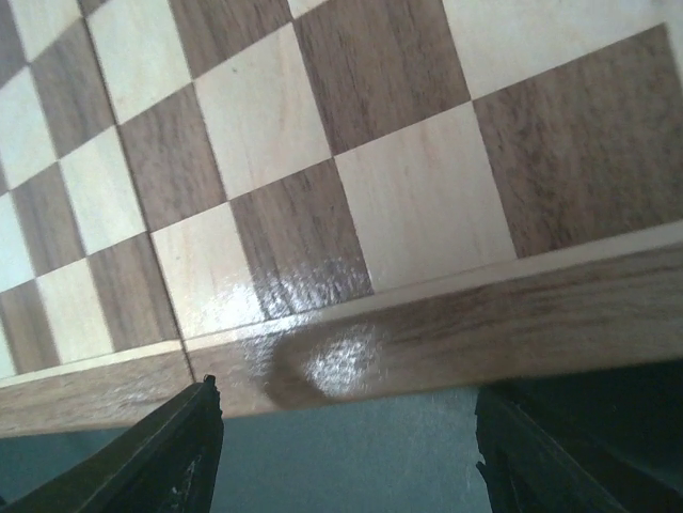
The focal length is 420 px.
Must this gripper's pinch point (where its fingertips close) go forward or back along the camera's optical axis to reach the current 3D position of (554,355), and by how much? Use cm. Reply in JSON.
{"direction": "back", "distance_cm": 1.9}

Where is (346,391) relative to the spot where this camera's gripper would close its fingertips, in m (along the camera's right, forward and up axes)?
(-0.001, 0.000, 0.003)

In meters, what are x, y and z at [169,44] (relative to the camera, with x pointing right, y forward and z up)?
(-0.041, 0.102, 0.053)

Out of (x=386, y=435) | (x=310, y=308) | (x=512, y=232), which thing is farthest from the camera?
(x=386, y=435)

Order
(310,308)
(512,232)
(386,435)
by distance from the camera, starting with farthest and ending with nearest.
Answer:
(386,435)
(310,308)
(512,232)

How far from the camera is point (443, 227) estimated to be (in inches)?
3.18

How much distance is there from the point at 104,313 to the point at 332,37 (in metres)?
0.104

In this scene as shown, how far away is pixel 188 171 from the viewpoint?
4.15 inches

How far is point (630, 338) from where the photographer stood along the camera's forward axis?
7.1cm

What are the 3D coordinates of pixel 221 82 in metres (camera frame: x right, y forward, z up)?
(-0.027, 0.097, 0.041)

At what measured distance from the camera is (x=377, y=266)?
88mm

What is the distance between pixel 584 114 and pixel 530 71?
12 millimetres

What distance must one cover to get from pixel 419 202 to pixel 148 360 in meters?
0.092

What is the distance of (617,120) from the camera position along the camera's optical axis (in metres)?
0.067

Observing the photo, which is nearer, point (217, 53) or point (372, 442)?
point (217, 53)

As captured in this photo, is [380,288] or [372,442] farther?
[372,442]

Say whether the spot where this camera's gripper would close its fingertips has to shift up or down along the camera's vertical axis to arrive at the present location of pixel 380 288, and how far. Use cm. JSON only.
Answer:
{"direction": "up", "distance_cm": 2.7}

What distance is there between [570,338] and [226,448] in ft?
0.399

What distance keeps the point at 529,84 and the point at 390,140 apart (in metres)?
0.026

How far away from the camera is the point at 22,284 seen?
0.473 ft

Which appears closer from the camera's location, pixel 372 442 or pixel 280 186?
pixel 280 186

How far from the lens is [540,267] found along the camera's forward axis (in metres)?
0.075

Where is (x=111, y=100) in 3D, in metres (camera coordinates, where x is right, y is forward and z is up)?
(-0.062, 0.113, 0.043)

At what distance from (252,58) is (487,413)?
93 mm

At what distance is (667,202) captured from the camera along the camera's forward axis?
6.6 cm

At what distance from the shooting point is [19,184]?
13.7 cm

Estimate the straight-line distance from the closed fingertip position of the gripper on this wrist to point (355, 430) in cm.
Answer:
3.4
